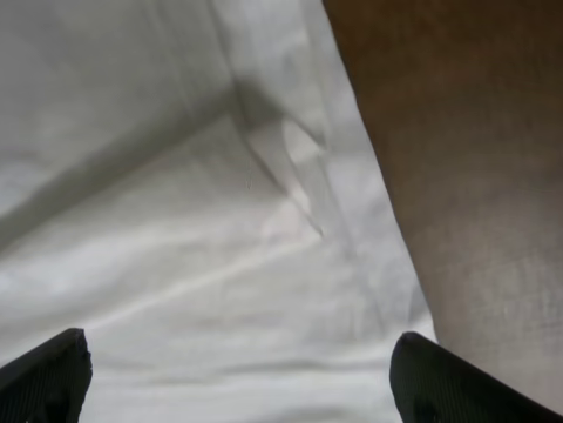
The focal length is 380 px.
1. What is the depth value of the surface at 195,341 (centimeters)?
About 18.0 cm from the camera.
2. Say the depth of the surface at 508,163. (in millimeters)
148 mm from the camera.
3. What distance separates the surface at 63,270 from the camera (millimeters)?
169 mm, roughly.
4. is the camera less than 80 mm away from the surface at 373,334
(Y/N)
N
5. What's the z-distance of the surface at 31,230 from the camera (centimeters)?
Close to 16.2 cm.
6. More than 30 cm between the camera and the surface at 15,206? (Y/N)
N
